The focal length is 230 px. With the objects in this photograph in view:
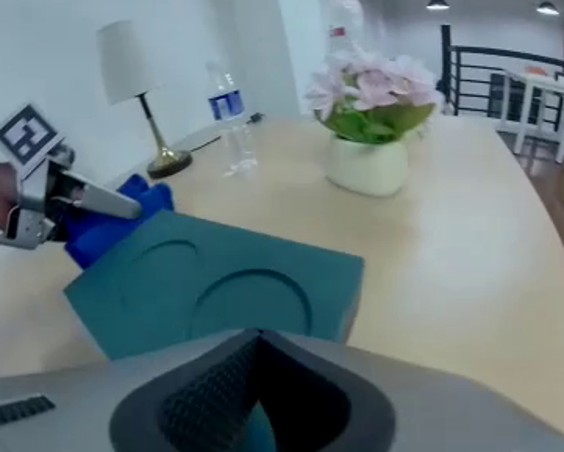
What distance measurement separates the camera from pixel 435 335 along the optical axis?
0.571 feet

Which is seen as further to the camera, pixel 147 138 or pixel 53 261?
pixel 147 138

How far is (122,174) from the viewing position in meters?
0.66

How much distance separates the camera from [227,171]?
0.51 meters

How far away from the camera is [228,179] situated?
471 mm

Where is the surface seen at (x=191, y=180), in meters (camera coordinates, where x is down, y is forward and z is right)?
(-0.102, 0.502, -0.204)

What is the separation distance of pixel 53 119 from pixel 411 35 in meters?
5.60

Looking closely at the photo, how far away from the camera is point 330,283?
154 millimetres

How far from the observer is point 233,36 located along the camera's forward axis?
0.94 metres

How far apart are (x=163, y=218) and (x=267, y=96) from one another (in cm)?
110.5

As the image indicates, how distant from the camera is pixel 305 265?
0.17 metres

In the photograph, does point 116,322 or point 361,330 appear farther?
point 361,330

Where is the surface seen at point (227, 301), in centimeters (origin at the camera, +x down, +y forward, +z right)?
(5.2, 15.6, -3.7)

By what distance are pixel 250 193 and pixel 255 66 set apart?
0.98m

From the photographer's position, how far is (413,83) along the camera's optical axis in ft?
0.78

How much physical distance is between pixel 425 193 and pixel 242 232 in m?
0.28

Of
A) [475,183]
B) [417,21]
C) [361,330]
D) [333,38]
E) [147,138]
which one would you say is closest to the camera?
[361,330]
